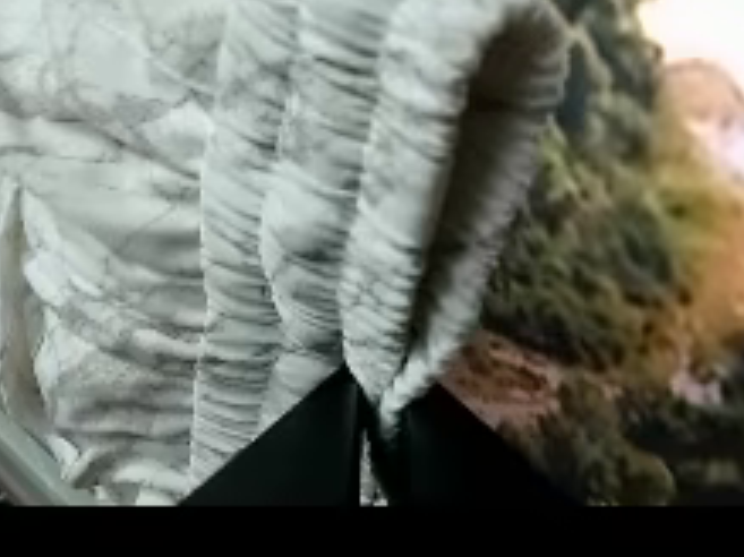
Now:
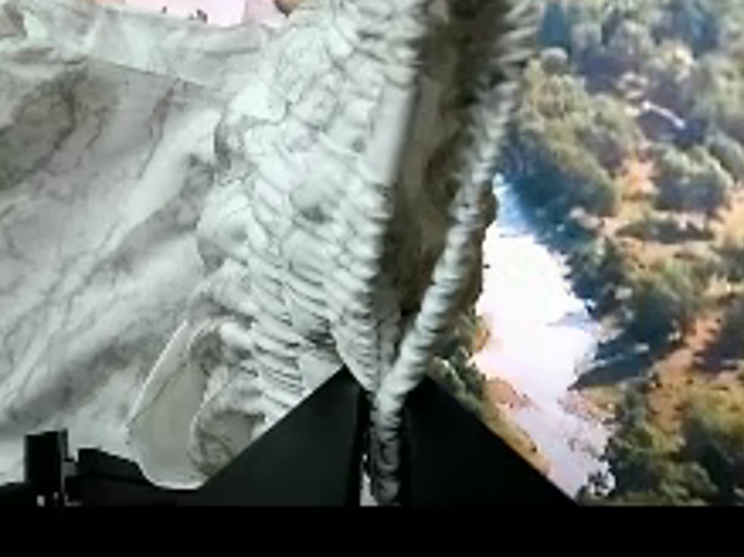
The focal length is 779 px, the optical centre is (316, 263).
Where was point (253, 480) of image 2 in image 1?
on the gripper
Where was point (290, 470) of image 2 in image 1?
on the gripper
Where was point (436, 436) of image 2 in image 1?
on the gripper
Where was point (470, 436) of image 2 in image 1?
on the gripper
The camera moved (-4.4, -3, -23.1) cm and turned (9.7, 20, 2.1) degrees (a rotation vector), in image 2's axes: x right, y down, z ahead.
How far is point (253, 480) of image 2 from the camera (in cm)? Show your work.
In image 1: it moves with the camera, so can't triangulate
Depth ~ 10.9 cm
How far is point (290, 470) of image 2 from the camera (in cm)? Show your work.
In image 1: it moves with the camera, so can't triangulate
Depth ~ 11.2 cm
